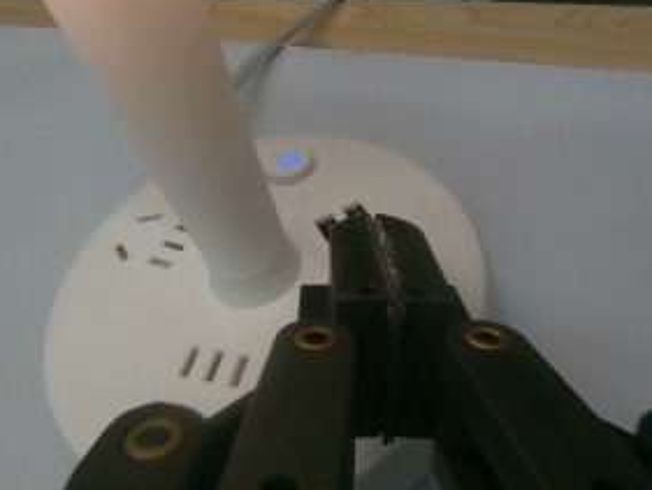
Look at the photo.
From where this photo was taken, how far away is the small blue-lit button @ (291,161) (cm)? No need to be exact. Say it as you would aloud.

Sixteen centimetres.

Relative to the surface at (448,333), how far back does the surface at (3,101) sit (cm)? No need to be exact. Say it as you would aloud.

Twenty-one centimetres.

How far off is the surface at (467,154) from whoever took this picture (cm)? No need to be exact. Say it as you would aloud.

Nineteen centimetres.

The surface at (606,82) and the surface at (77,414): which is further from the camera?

The surface at (606,82).

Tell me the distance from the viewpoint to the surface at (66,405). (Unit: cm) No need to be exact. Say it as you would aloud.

Twelve centimetres.

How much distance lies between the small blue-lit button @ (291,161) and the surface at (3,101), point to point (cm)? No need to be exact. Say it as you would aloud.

Twenty-two centimetres.

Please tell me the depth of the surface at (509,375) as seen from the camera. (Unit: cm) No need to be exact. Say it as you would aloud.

Six centimetres.

